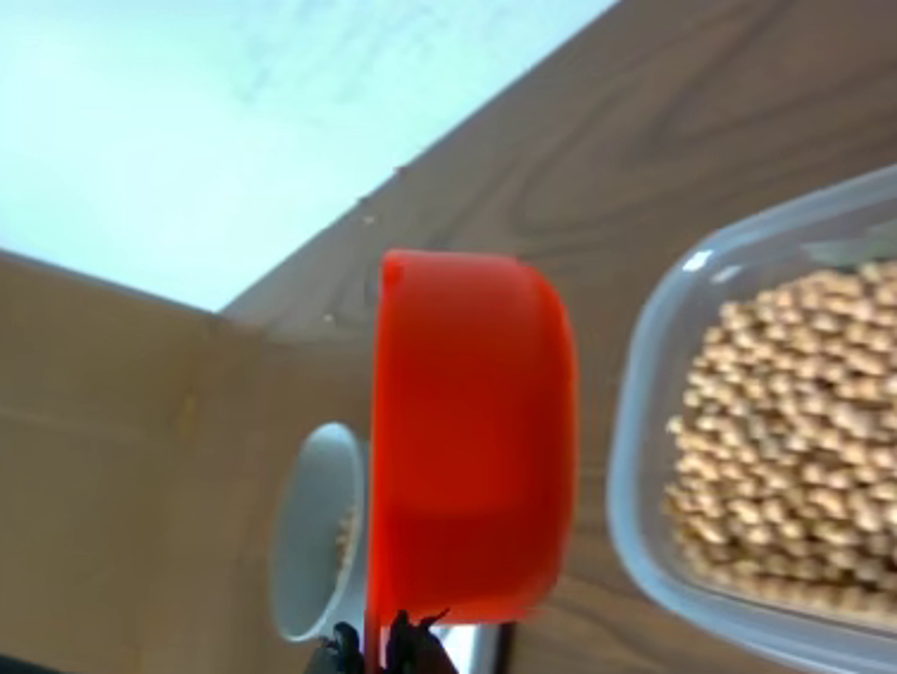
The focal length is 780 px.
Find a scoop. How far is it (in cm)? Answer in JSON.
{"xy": [472, 446], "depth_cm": 10.1}
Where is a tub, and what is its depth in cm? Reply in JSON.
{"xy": [891, 429], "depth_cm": 19.3}
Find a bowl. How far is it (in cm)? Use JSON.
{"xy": [315, 534], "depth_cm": 47.9}
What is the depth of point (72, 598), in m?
1.103
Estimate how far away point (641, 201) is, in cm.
37.4
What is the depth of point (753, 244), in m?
0.219
